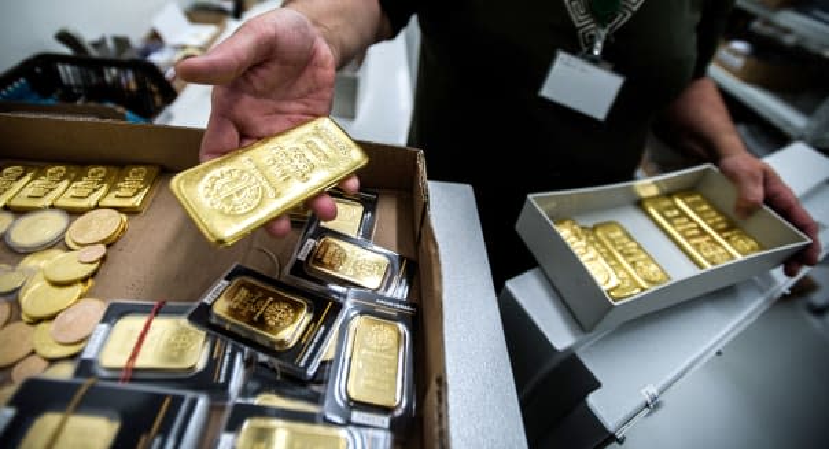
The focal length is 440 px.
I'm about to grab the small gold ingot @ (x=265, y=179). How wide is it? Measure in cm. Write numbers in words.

Five centimetres.

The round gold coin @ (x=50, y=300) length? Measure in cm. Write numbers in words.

Four centimetres.

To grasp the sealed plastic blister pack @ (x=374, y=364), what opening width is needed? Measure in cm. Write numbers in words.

Five centimetres.

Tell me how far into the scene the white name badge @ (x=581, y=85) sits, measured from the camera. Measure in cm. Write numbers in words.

Forty-two centimetres.

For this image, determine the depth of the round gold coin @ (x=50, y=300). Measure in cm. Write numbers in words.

Twenty-six centimetres.

